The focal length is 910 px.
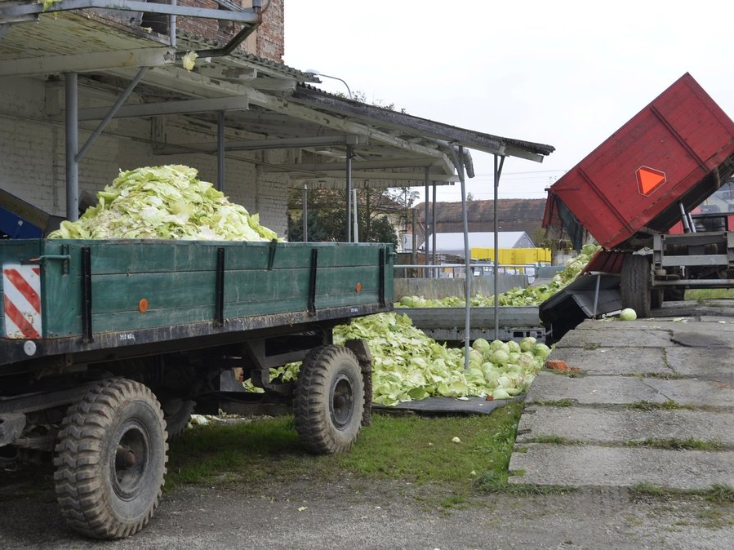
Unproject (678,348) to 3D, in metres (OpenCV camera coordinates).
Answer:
(3.73, 0.87, 10.82)

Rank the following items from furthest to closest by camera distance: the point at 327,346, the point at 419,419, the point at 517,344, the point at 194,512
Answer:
the point at 517,344 > the point at 419,419 > the point at 327,346 > the point at 194,512

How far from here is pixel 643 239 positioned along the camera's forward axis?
47.7 feet

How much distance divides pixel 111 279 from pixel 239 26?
15416 mm

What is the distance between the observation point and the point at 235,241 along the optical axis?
5921 millimetres

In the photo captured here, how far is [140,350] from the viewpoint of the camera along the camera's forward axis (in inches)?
210

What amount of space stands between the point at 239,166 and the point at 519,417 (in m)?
10.9

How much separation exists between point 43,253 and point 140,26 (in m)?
4.52

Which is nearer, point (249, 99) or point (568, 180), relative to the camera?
point (249, 99)

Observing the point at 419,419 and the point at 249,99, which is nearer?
the point at 419,419

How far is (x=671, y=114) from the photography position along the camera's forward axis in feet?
44.6

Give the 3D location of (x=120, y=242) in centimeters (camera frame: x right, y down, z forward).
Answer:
(-133, -17, 489)

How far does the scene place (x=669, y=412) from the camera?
7812mm

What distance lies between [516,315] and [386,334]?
12.1 ft

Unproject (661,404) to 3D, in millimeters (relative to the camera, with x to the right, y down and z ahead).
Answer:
(2622, 1151, 8050)

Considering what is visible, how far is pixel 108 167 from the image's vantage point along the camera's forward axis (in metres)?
13.8

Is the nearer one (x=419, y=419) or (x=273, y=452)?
(x=273, y=452)

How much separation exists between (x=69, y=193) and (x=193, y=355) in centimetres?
326

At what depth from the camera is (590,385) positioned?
891 centimetres

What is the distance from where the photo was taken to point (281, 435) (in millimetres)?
8178

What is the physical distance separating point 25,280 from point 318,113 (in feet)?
27.9

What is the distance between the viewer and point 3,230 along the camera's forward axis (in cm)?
938

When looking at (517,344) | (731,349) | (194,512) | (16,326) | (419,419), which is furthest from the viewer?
(517,344)
